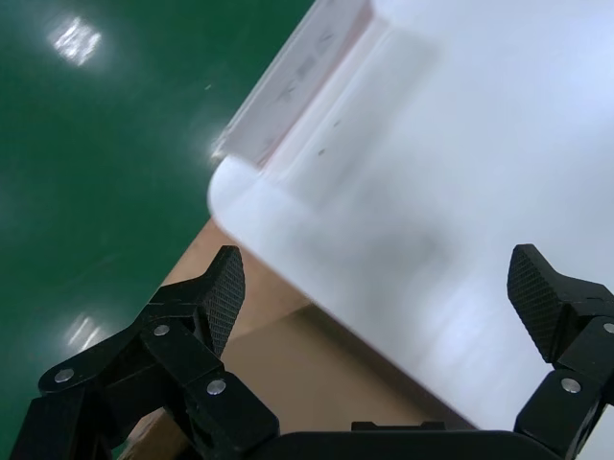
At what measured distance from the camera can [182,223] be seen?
0.460 meters

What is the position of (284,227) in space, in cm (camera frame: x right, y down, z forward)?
(-2.2, -0.2, 42.8)

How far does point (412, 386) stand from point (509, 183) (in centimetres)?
22.1

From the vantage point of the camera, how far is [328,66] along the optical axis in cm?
41.1

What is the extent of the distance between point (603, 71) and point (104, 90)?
0.507 m

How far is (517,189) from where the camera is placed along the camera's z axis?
0.385 m

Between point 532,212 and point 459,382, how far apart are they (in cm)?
18.2

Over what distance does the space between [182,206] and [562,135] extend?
15.38 inches

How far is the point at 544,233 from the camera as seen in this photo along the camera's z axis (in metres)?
0.381

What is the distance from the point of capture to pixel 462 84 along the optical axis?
0.394 metres

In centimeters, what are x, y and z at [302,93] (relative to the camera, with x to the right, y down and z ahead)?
(-0.3, -13.3, 40.9)

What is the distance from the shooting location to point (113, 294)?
1.538ft

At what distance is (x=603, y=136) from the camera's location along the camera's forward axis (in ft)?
1.223

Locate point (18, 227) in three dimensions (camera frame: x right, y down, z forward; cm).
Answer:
(-31.5, -0.2, 48.3)

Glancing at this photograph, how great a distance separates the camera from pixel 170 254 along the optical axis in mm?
461

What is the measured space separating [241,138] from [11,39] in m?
0.298

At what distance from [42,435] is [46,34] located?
0.518 m

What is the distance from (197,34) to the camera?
44.8 centimetres
